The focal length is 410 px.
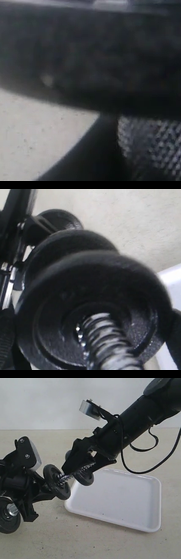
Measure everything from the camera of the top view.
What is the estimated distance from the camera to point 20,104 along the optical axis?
0.867ft

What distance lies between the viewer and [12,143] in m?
0.26

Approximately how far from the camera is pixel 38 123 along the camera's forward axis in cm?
25.7

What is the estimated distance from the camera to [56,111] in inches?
10.09

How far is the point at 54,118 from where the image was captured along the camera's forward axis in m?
0.26

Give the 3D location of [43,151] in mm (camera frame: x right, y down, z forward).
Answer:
(-26, 34, 251)

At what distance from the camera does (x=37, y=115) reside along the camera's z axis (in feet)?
0.85

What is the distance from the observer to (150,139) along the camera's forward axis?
9.3 centimetres

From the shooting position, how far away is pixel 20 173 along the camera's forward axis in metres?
0.25

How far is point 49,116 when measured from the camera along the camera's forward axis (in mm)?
257
